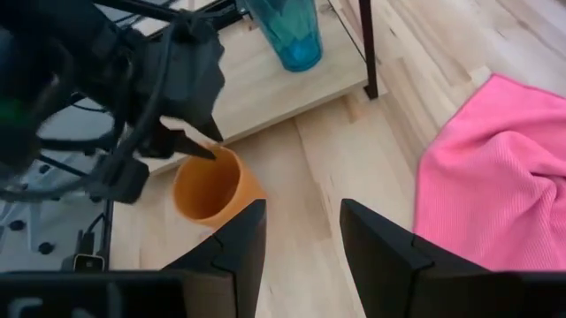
(1) Quick check: fingertips to the pink cloth seen at x=495, y=168, along the approach axis, how far, in inches? Digits only.
Solution: 6.4
(2) How far do I shift left or right to line up with the pink cloth seen at x=495, y=168, in inches? Digits only. Positive means right.
Solution: 7.9
